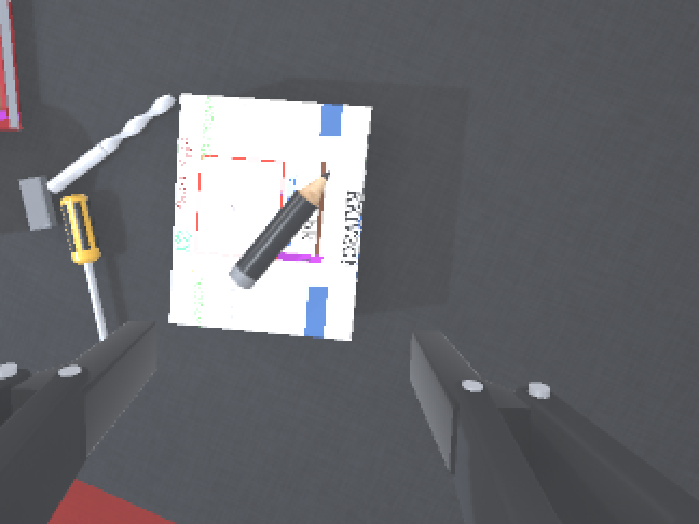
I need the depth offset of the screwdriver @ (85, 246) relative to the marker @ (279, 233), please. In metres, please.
0.049m.
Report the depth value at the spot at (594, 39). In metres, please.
0.333m.
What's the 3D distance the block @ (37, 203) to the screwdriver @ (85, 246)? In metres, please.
0.053m.
